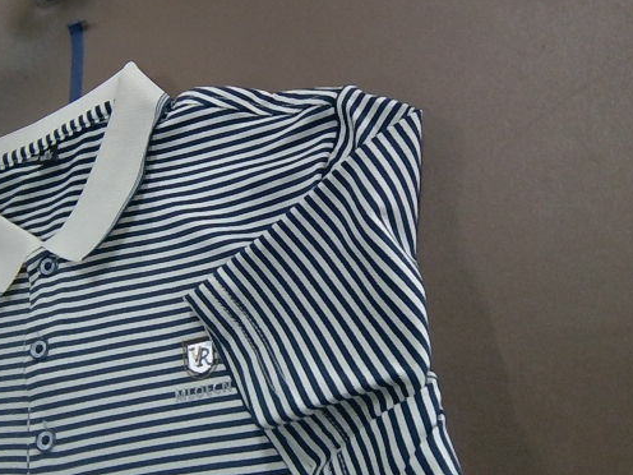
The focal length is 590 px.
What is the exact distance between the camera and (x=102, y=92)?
15.01 inches

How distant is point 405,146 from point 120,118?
0.183 m

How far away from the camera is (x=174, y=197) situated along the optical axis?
34.0 cm

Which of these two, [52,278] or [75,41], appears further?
[75,41]

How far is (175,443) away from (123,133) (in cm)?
18.5

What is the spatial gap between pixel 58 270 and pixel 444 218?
227 millimetres

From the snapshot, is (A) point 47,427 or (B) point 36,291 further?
(B) point 36,291

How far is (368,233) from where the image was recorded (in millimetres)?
275

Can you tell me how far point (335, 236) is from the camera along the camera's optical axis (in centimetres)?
29.0

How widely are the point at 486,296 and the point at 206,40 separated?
0.774 ft

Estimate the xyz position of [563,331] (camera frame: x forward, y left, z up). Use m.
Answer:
(0.250, -0.105, -0.040)

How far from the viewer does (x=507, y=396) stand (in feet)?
0.823

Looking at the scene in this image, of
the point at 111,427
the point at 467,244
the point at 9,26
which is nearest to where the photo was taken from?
the point at 467,244

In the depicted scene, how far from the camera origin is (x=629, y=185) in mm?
258

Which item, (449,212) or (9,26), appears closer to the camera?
(449,212)

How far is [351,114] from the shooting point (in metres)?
0.306

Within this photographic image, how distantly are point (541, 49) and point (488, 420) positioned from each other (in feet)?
0.591

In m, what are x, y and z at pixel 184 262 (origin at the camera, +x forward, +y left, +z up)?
(0.327, 0.073, -0.014)

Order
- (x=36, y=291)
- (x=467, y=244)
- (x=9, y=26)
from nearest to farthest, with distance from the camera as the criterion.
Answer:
(x=467, y=244)
(x=36, y=291)
(x=9, y=26)

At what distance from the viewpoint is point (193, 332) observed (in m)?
0.311

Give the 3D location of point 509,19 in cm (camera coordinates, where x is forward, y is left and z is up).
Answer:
(30.3, -9.9, 11.2)

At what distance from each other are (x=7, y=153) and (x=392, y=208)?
0.269 meters

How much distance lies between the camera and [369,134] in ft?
0.993
